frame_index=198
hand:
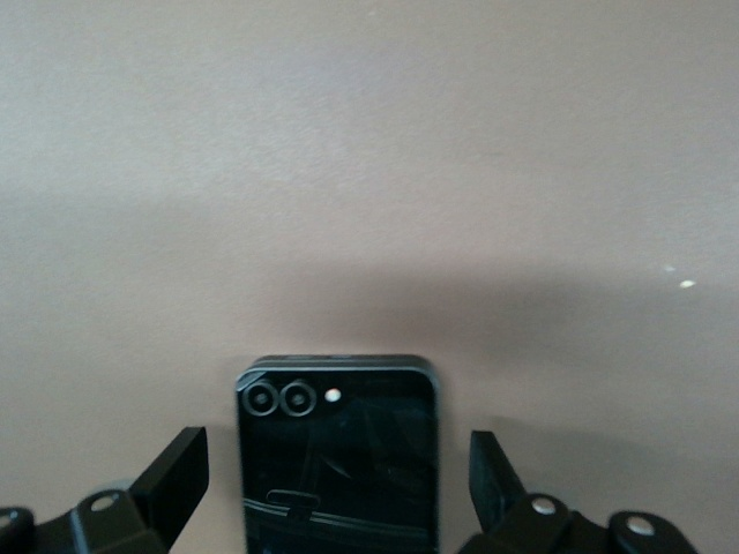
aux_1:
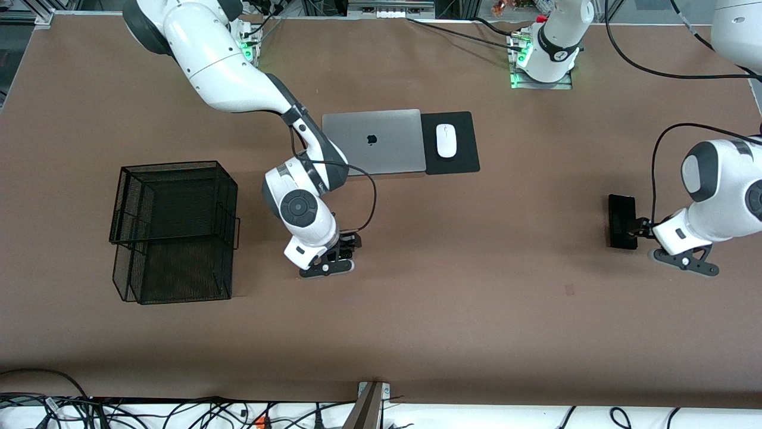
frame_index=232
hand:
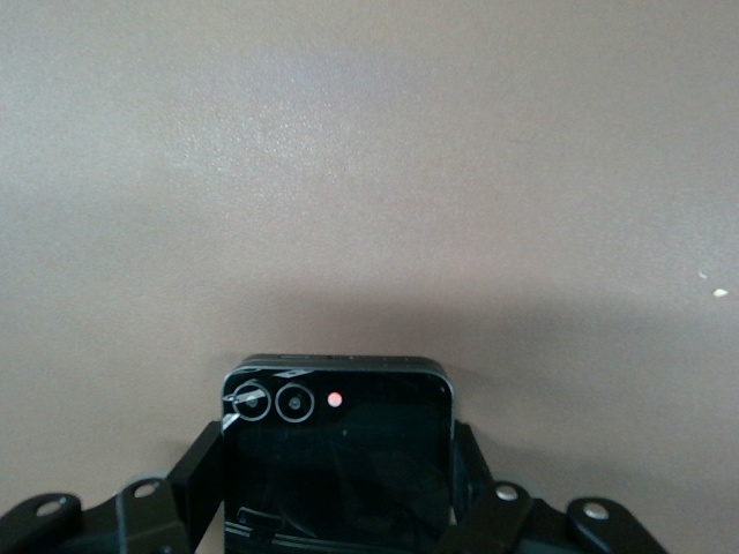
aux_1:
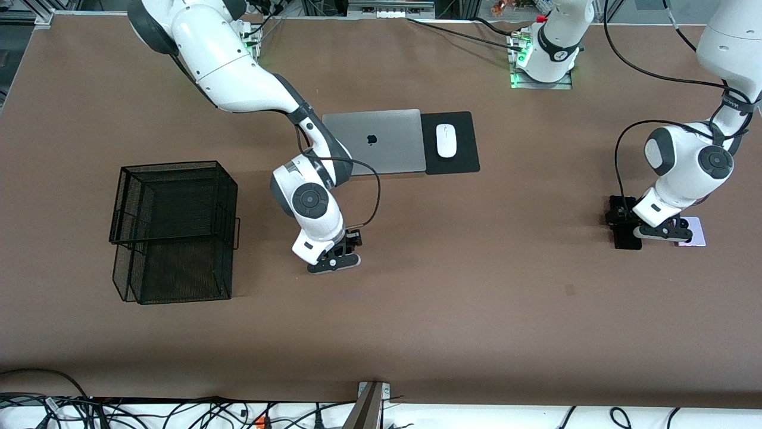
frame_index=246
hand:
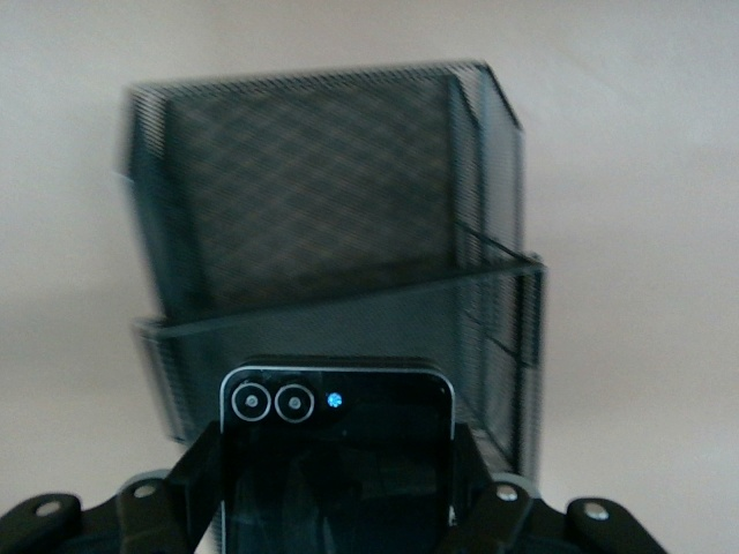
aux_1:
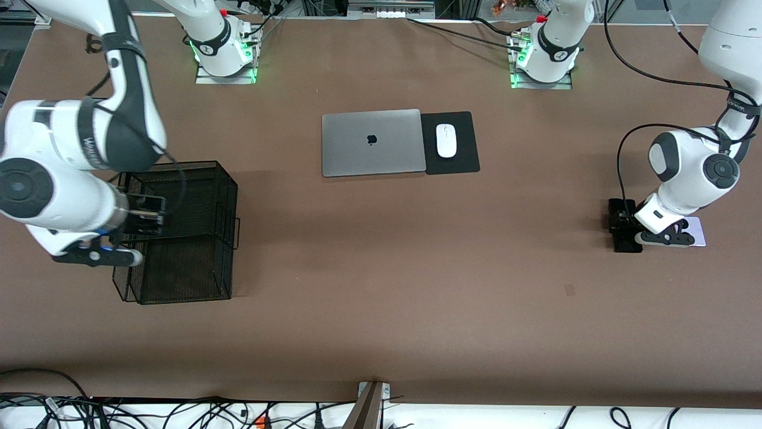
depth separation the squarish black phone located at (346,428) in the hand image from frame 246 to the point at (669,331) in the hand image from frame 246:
391 mm
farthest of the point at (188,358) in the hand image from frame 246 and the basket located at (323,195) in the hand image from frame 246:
The basket located at (323,195) in the hand image from frame 246
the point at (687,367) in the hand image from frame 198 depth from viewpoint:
157 mm
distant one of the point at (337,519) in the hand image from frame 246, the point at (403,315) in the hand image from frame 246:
The point at (403,315) in the hand image from frame 246
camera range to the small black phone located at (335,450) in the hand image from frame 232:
137 mm
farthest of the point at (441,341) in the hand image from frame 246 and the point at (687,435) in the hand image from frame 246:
The point at (687,435) in the hand image from frame 246
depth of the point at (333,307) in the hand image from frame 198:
165 mm
